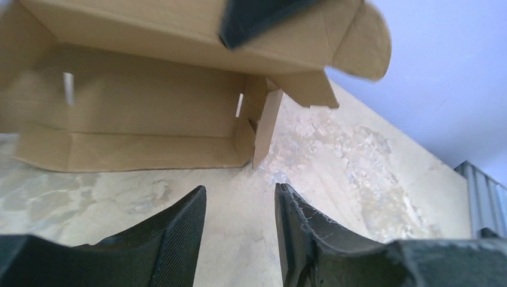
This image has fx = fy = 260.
Right now, the cardboard located at (148, 118) is 176 millimeters from the gripper tips.
